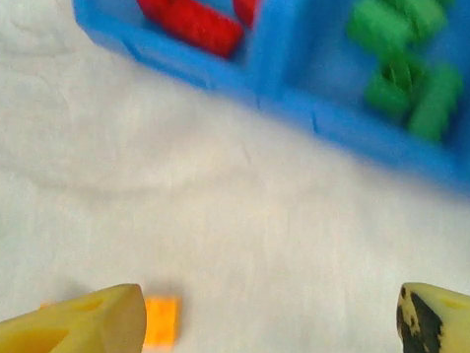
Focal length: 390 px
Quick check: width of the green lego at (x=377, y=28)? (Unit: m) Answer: My estimate is 0.036 metres.
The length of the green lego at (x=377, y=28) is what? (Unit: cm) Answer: 5.1 centimetres, roughly.
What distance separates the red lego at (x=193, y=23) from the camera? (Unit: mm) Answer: About 313 millimetres.
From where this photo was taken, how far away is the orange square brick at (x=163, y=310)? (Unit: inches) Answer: I'd estimate 10.5 inches.
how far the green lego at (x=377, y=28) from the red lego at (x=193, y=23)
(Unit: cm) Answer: That's roughly 14.7 centimetres.
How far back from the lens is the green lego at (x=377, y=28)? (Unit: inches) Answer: The green lego at (x=377, y=28) sits about 11.9 inches away.
